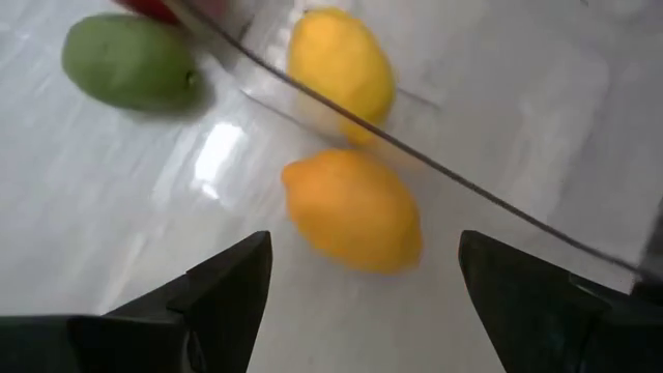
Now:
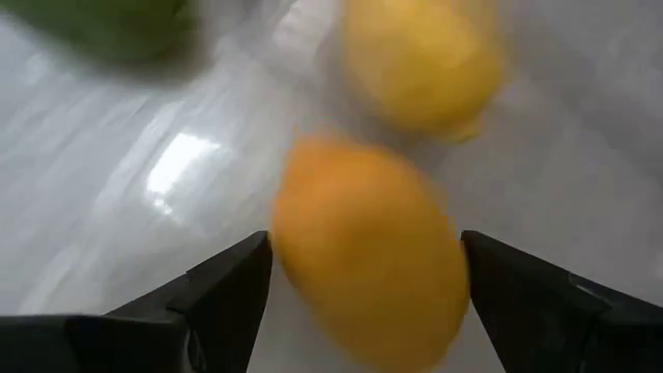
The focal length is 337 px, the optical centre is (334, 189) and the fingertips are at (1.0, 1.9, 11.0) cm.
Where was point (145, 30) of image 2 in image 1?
[171, 95]
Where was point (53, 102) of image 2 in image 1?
[124, 140]
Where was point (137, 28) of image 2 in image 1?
[167, 95]
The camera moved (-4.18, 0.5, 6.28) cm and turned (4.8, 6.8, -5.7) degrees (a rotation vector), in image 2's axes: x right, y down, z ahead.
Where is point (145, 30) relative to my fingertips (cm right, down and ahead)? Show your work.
Match in image 1: (171, 95)
Lens distortion: small
With the camera's turn undone = (171, 95) rotated by (-4.8, -6.8, 5.7) degrees = (132, 101)
Disparity in y = 101 - 30 = 71 px
Pixels from centre = 101 - 189 = -88 px
Depth = (focal length × move down - pixels from centre × move ahead) / disparity = (337 × 0.5 - (-88) × 6.28) / 71 = (168.5 - (-552.64)) / 71 = 721.14 / 71 = 10.2 cm
Right of the camera = (x - centre x) × depth / focal length = (145 - 334) × 10.2 / 337 = -5.7 cm
Down from the camera = (y - centre y) × depth / focal length = (30 - 189) × 10.2 / 337 = -4.8 cm
Offset = (right, down, depth) - fingertips = (-5.7, -4.8, 10.2) - (1.0, 1.9, 11.0) = (-6.7, -6.7, -0.8) cm
Between the fingers? no
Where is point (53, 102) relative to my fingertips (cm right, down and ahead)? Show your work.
Match in image 1: (124, 140)
Lens distortion: small
With the camera's turn undone = (124, 140) rotated by (-4.8, -6.8, 5.7) degrees = (72, 141)
Disparity in y = 141 - 102 = 39 px
Pixels from centre = 141 - 189 = -48 px
Depth = (focal length × move down - pixels from centre × move ahead) / disparity = (337 × 0.5 - (-48) × 6.28) / 39 = (168.5 - (-301.44)) / 39 = 469.94 / 39 = 12.0 cm
Right of the camera ≈ -10.2 cm
Down from the camera ≈ -3.2 cm
Offset = (right, down, depth) - fingertips = (-10.2, -3.2, 12.0) - (1.0, 1.9, 11.0) = (-11.2, -5.1, 1.0) cm
Between the fingers? no
